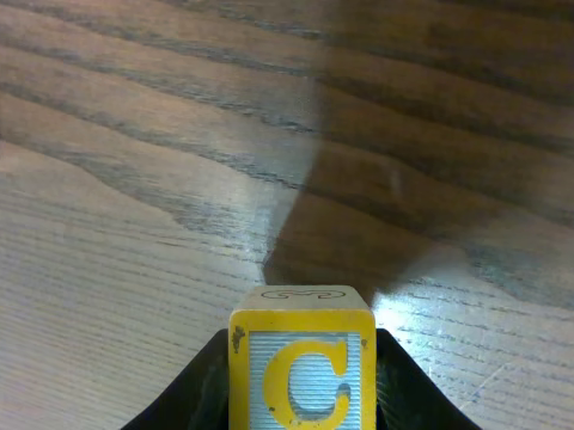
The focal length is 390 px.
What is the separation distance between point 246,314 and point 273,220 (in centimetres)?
3.3

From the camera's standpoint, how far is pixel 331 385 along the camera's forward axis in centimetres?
7.7

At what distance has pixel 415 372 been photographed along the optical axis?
71mm

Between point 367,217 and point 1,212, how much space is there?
120 millimetres

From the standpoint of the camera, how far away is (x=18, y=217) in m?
0.130

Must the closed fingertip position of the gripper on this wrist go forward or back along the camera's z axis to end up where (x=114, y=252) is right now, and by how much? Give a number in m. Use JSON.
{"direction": "forward", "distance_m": 0.030}

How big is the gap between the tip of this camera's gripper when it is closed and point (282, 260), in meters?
0.025

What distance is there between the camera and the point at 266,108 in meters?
0.093

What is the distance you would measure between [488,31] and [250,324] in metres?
0.075

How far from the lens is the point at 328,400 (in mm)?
77

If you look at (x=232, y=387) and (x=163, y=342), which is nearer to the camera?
(x=232, y=387)

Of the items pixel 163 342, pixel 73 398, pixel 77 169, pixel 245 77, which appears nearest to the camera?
pixel 245 77

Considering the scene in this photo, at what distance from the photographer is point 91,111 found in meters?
0.106

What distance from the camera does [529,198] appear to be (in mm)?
86

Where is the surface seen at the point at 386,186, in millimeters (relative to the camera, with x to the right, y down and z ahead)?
(24, -7, 93)

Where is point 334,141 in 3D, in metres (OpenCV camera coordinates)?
(0.011, -0.017, 0.092)

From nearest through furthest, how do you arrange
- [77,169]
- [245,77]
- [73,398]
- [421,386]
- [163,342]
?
[421,386] < [245,77] < [77,169] < [163,342] < [73,398]

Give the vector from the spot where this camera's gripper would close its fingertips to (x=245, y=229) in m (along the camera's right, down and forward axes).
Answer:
(-0.013, -0.030, 0.014)

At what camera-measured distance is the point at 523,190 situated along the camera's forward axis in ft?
0.280

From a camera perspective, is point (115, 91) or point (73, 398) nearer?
point (115, 91)

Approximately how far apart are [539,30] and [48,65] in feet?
0.381

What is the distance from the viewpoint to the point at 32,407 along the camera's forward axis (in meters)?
0.178

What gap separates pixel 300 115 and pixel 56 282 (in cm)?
10.8

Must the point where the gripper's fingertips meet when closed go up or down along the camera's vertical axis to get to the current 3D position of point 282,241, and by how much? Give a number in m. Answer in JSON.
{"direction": "up", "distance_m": 0.026}

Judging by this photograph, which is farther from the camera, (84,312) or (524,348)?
(84,312)

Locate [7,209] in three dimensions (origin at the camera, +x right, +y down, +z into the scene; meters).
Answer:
(-0.092, -0.002, 0.130)
